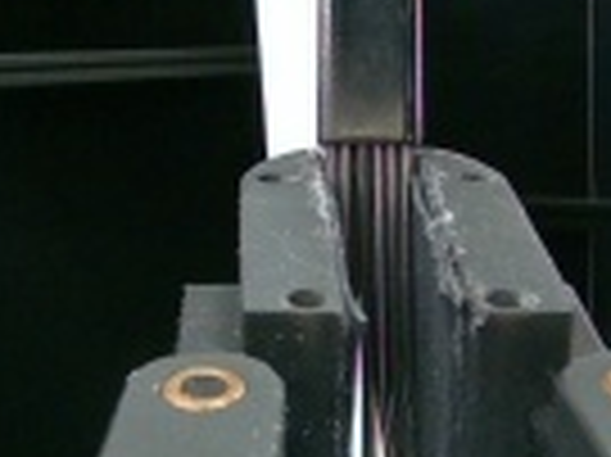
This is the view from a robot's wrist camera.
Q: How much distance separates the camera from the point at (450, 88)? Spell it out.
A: one hundred thirty-four centimetres
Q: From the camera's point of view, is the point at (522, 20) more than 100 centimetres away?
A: yep
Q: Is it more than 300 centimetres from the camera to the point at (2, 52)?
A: nope
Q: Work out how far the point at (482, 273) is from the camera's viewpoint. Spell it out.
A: eight centimetres
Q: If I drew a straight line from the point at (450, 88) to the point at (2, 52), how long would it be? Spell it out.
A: fifty-nine centimetres
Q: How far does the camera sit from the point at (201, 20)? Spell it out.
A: one hundred thirty-four centimetres
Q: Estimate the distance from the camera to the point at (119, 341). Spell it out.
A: one hundred thirty-two centimetres
